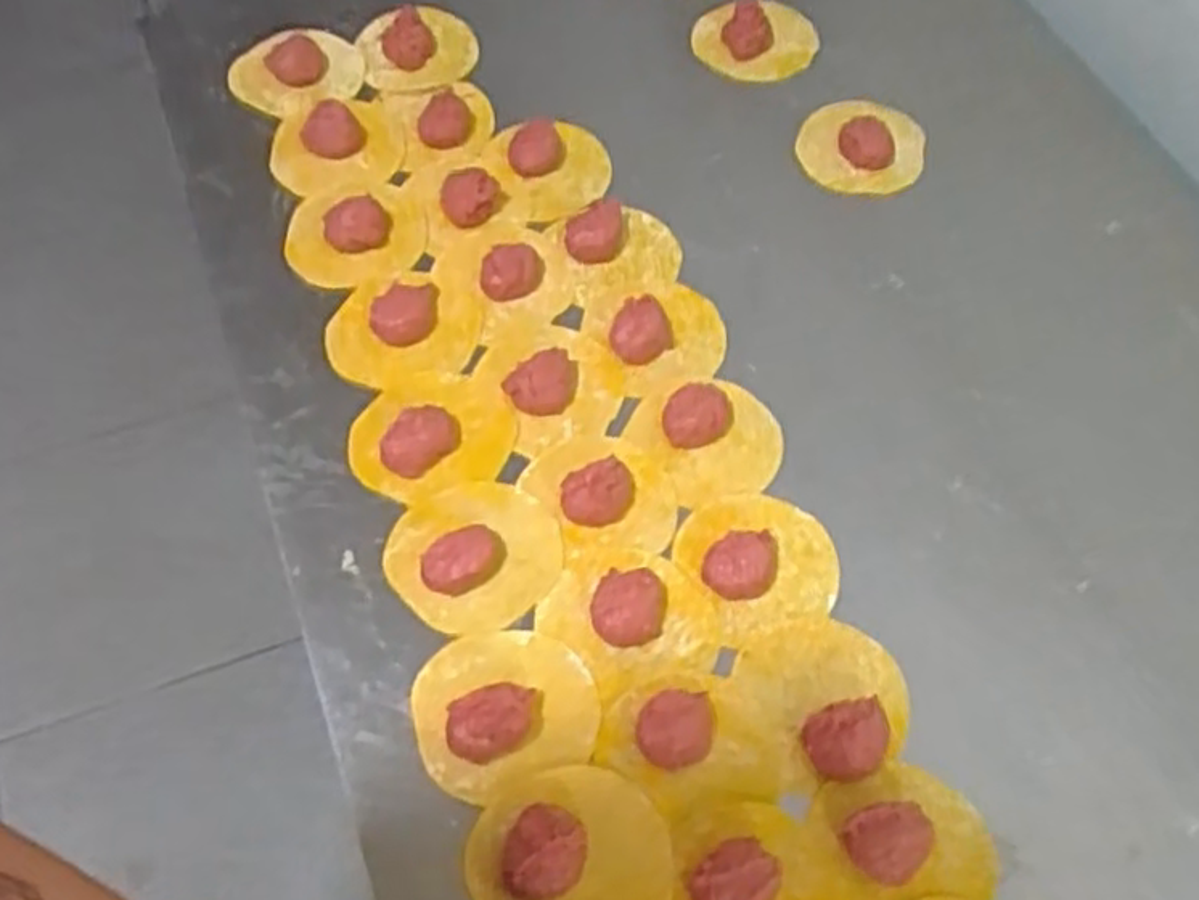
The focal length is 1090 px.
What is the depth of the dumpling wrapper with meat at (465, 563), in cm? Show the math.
Edges: (381, 559), (564, 559)
Real size ≈ 9.1 cm
Size in pixels = 564 − 381 = 183 px
Depth = focal length × real size ÷ size in pixels = 1090 × 9.1 ÷ 183 = 54.2 cm
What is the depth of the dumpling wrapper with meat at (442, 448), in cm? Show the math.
Edges: (347, 440), (515, 439)
Real size ≈ 8.9 cm
Size in pixels = √((515 − 347)² + (440 − 439)²) = 168 px
Depth = focal length × real size ÷ size in pixels = 1090 × 8.9 ÷ 168 = 57.7 cm
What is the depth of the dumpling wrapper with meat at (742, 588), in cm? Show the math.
Edges: (692, 581), (826, 530)
Real size ≈ 7.1 cm
Size in pixels = √((826 − 692)² + (581 − 530)²) = 143 px
Depth = focal length × real size ÷ size in pixels = 1090 × 7.1 ÷ 143 = 54.1 cm
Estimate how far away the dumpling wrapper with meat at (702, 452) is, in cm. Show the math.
Edges: (621, 436), (783, 436)
Real size ≈ 8.6 cm
Size in pixels = 783 − 621 = 162 px
Depth = focal length × real size ÷ size in pixels = 1090 × 8.6 ÷ 162 = 57.9 cm
